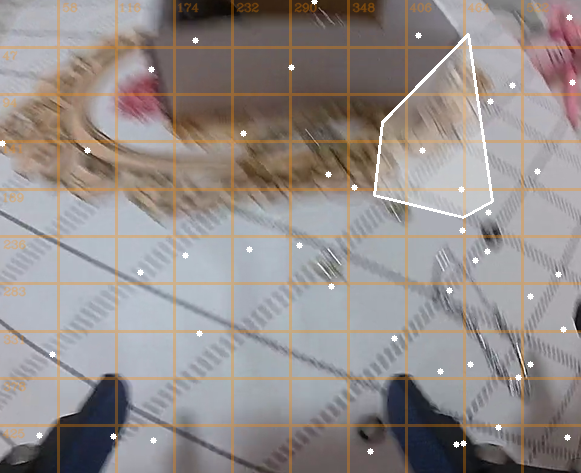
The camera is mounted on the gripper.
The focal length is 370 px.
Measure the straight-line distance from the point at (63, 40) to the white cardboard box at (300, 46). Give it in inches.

9.2 inches

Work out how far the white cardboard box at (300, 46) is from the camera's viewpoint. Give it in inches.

7.1 inches

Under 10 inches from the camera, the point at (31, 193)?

Yes

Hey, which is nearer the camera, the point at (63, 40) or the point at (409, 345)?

The point at (409, 345)

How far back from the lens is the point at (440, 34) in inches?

6.9 inches

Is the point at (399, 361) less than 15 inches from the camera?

Yes

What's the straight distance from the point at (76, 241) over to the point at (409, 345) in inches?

7.3 inches

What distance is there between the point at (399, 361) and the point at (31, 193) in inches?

9.3 inches

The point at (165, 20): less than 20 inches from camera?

Yes

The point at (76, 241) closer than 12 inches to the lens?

Yes

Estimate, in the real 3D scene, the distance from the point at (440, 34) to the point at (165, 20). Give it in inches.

6.3 inches

